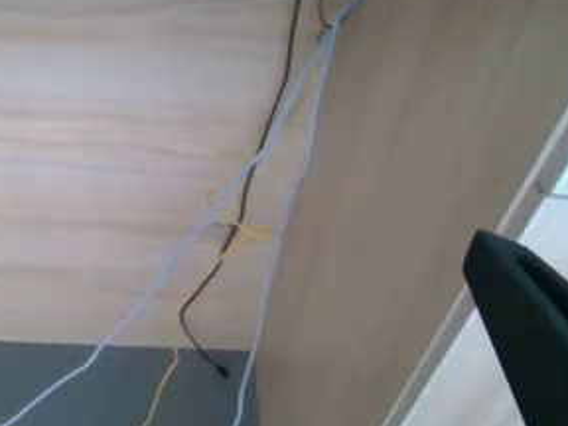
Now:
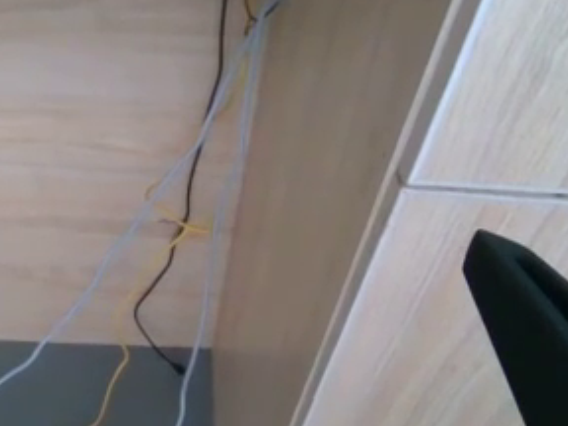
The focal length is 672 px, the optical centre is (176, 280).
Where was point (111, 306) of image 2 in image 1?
[164, 309]
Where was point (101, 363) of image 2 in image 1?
[153, 366]
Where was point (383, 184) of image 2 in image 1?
[519, 192]
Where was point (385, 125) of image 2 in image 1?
[521, 135]
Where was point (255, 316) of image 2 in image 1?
[323, 319]
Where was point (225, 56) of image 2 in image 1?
[291, 62]
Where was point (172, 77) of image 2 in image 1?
[236, 83]
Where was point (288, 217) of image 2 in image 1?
[372, 223]
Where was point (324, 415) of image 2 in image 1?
[422, 417]
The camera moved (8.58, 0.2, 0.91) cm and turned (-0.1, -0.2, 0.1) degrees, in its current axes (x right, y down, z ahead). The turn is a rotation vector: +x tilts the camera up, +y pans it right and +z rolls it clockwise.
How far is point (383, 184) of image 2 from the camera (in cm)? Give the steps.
Same point in image 1: (519, 192)
Lens distortion: small
With the camera's turn undone = (519, 192) rotated by (0.1, 0.2, -0.1) degrees = (522, 190)
Shift in x = 522 - 383 = 139 px
Pixels from centre = 522 - 176 = 346 px
Depth = (focal length · move right - pixels from centre · move ahead) / shift = (672 · 8.58 - 346 · 0.91) / 139 = (5765.76 - 314.86) / 139 = 5450.9 / 139 = 39.2 cm
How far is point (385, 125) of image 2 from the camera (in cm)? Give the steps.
Same point in image 1: (521, 135)
Lens distortion: small
With the camera's turn undone = (521, 135) rotated by (0.1, 0.2, -0.1) degrees = (524, 133)
Shift in x = 524 - 385 = 139 px
Pixels from centre = 524 - 176 = 348 px
Depth = (focal length · move right - pixels from centre · move ahead) / shift = (672 · 8.58 - 348 · 0.91) / 139 = (5765.76 - 316.68) / 139 = 5449.08 / 139 = 39.2 cm
